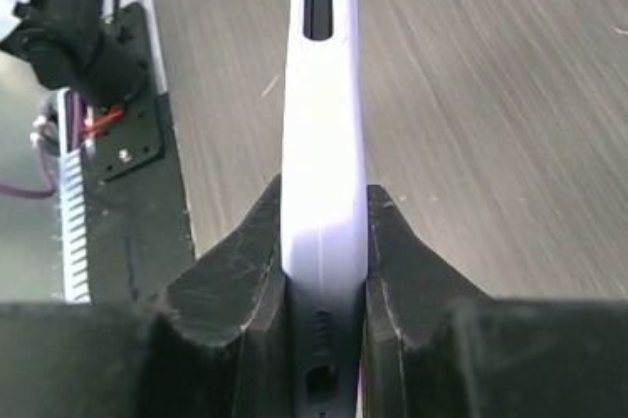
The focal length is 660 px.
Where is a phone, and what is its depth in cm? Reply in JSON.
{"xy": [323, 185], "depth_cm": 9.1}
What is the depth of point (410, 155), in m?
0.495
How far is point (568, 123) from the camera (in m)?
0.458
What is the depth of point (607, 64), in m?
0.467
